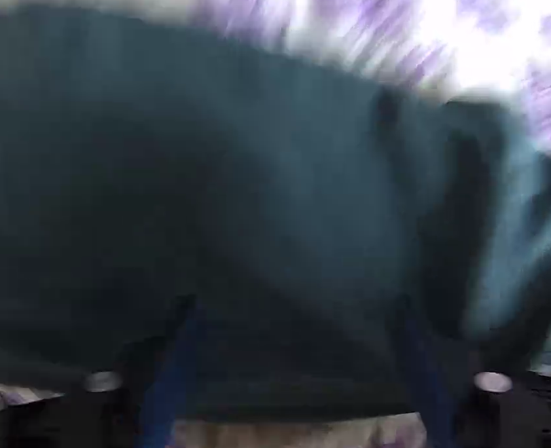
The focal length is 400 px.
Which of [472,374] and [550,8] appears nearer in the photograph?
[472,374]

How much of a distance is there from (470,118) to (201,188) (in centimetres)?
14.4

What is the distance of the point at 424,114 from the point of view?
0.599 feet

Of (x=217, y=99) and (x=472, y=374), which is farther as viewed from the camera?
(x=217, y=99)

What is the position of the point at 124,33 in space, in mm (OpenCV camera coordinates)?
(-63, -77, 144)

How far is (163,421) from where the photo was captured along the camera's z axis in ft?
0.269

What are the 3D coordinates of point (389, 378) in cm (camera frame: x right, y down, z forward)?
(4.8, 6.7, 16.0)

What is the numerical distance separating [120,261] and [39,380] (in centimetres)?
5.5

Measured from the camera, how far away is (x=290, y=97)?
0.541 feet

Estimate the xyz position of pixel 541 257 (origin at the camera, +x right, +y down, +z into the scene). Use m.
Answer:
(0.150, 0.021, 0.192)

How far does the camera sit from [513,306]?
0.183 m

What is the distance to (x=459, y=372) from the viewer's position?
0.083 m

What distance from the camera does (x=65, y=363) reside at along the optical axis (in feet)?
0.414

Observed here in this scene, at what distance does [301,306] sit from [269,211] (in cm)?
3.8

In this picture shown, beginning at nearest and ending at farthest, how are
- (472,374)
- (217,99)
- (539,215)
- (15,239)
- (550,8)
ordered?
(472,374) → (15,239) → (217,99) → (539,215) → (550,8)

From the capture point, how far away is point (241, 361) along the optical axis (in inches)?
5.75

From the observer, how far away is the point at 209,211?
0.486ft

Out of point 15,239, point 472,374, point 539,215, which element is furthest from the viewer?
point 539,215

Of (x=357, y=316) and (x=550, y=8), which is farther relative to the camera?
(x=550, y=8)

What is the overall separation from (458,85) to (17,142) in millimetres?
223

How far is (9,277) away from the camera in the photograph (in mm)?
122

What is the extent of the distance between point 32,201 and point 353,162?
13.1 centimetres

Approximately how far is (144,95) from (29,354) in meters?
0.107
